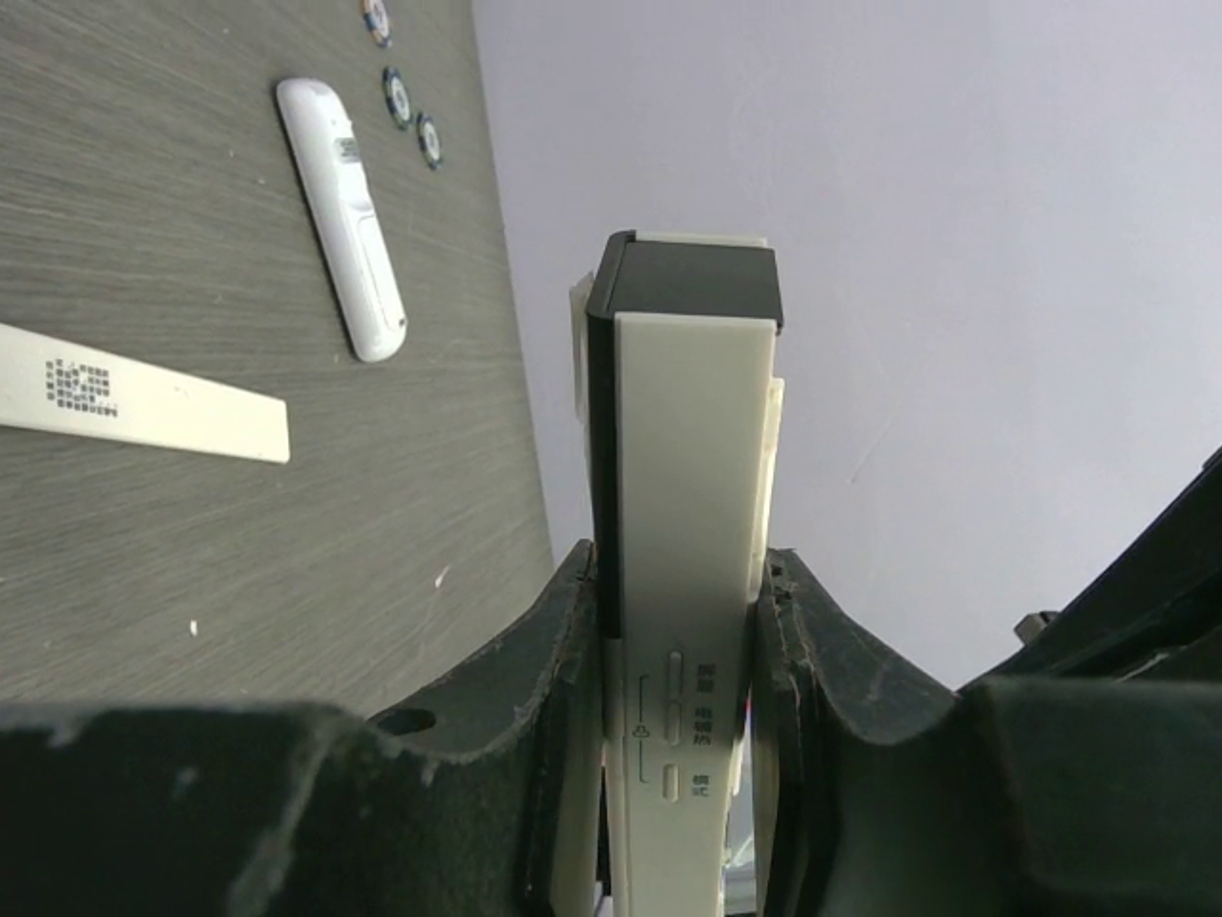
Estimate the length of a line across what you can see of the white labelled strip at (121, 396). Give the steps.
Real span: about 2.8 cm
Edge pixels: (116, 441), (127, 359)
Span in pixels = sqrt((127 - 116)^2 + (441 - 359)^2) = 83 px
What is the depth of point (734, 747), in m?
0.129
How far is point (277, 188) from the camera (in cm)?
38.9
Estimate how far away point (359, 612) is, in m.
0.417
